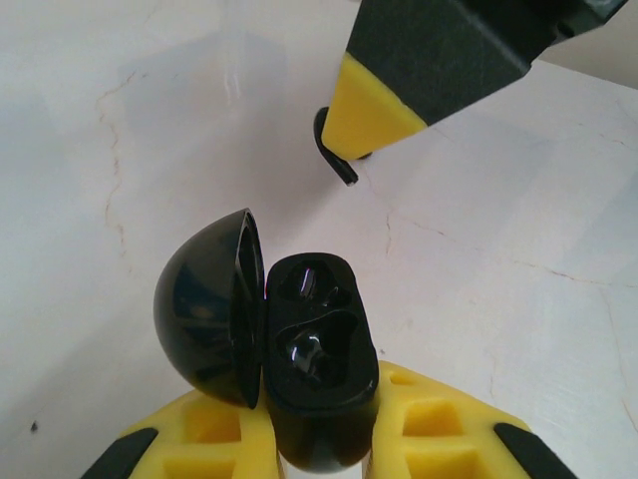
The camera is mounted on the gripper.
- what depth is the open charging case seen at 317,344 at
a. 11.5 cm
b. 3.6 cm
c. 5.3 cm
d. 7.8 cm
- d. 7.8 cm
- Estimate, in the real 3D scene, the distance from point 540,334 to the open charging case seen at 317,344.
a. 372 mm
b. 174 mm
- b. 174 mm
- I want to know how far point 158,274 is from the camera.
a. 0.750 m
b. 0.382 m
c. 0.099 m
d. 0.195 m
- d. 0.195 m
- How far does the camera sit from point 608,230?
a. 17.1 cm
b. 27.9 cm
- b. 27.9 cm
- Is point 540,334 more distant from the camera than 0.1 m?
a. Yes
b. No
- a. Yes
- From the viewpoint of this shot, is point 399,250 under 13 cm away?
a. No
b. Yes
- a. No
